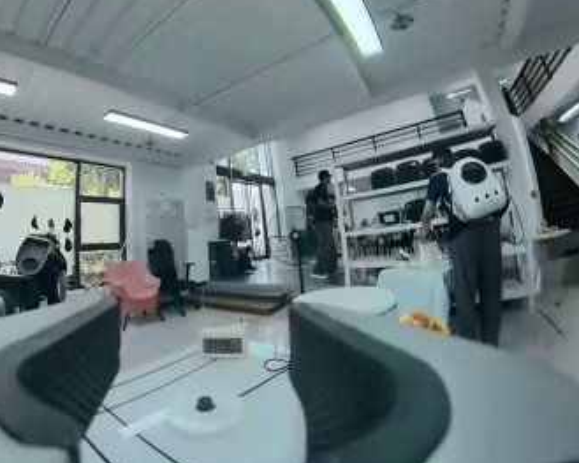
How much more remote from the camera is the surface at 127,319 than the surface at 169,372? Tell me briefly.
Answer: The extra depth of the surface at 127,319 over the surface at 169,372 is 2.73m.
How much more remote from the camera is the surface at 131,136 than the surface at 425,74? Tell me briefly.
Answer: The extra depth of the surface at 131,136 over the surface at 425,74 is 0.48m.
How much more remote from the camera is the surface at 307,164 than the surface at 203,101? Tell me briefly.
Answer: The extra depth of the surface at 307,164 over the surface at 203,101 is 3.28m.
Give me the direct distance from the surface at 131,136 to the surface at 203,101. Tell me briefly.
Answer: The distance separating the surface at 131,136 and the surface at 203,101 is roughly 1.62m.
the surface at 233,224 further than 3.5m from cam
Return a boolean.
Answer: true
